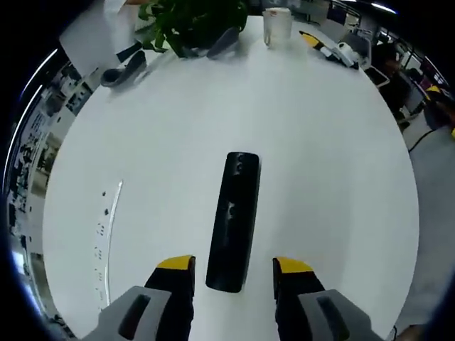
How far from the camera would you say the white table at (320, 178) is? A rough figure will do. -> 16cm
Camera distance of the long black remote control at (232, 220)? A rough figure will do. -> 14cm
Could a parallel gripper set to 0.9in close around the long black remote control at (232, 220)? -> no
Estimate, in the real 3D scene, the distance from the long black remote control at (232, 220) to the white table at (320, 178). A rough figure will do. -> 11cm
